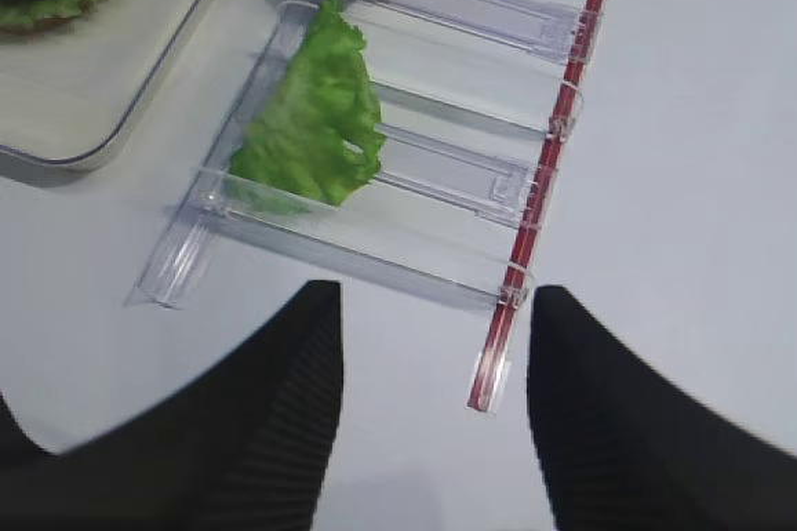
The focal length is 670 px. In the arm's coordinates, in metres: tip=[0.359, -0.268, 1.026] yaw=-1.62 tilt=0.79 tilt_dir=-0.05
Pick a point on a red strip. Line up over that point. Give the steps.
Red strip: pixel (526, 242)
Going straight down, the gripper lands at: (435, 417)
Offset right in the image ~ 0.049 m
Offset up in the image ~ 0.092 m
Image right, in the arm's axes = (cos(yaw), sin(yaw)) = (cos(-1.62), sin(-1.62)) = (-0.049, -0.999)
Image up, in the arm's axes = (-sin(yaw), cos(yaw)) = (0.999, -0.049)
Move = offset right * image right + offset up * image up = 0.049 * (-0.049, -0.999) + 0.092 * (0.999, -0.049) = (0.090, -0.053) m
New position = tip + move = (0.359, -0.268) + (0.090, -0.053) = (0.449, -0.321) m
Distance to move = sqrt(0.090**2 + (-0.053)**2) = 0.104 m
Lined up already (within 0.02 m)? 0.104 >= 0.02, so no
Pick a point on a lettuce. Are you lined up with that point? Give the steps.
Lettuce: pixel (313, 144)
Going straight down, the gripper lands at: (435, 417)
Offset right in the image ~ -0.062 m
Offset up in the image ~ 0.123 m
Image right, in the arm's axes = (cos(yaw), sin(yaw)) = (cos(-1.62), sin(-1.62)) = (-0.049, -0.999)
Image up, in the arm's axes = (-sin(yaw), cos(yaw)) = (0.999, -0.049)
Move = offset right * image right + offset up * image up = -0.062 * (-0.049, -0.999) + 0.123 * (0.999, -0.049) = (0.126, 0.056) m
New position = tip + move = (0.359, -0.268) + (0.126, 0.056) = (0.485, -0.212) m
Distance to move = sqrt(0.126**2 + 0.056**2) = 0.138 m
Lined up (within 0.02 m)? 0.138 >= 0.02, so no
